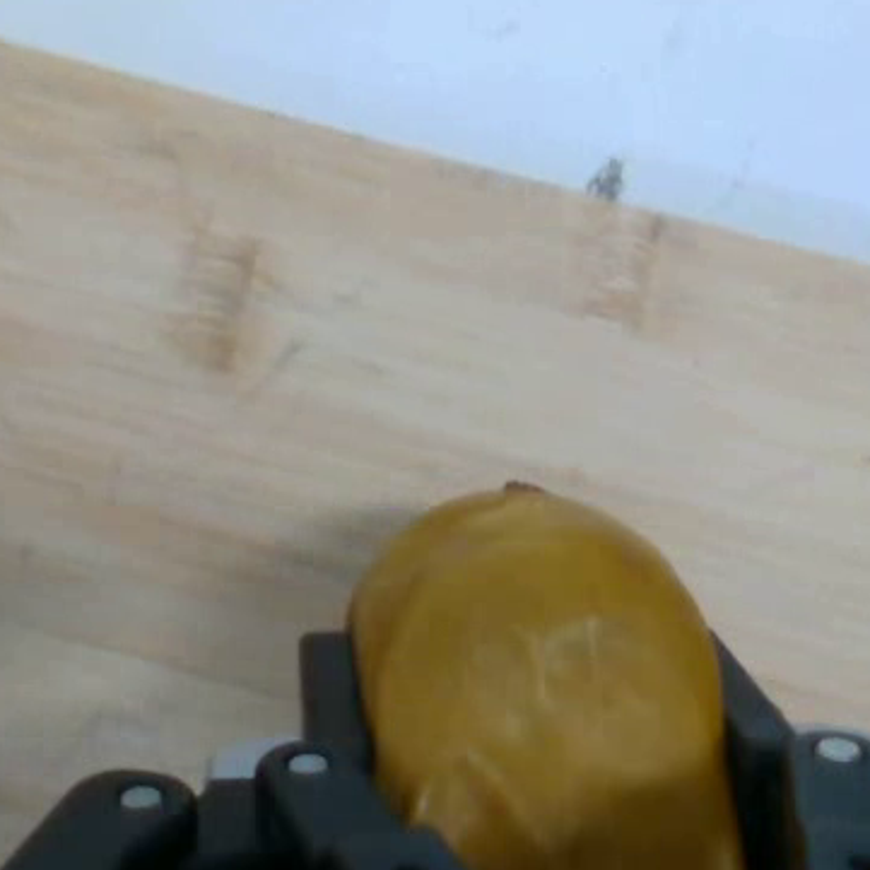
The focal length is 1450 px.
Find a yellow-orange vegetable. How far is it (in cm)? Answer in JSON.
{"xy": [543, 688], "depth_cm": 15.7}
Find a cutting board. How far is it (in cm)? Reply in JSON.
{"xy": [227, 331], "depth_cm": 21.0}
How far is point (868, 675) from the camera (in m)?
0.202
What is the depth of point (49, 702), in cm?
20.5
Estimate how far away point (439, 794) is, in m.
0.153
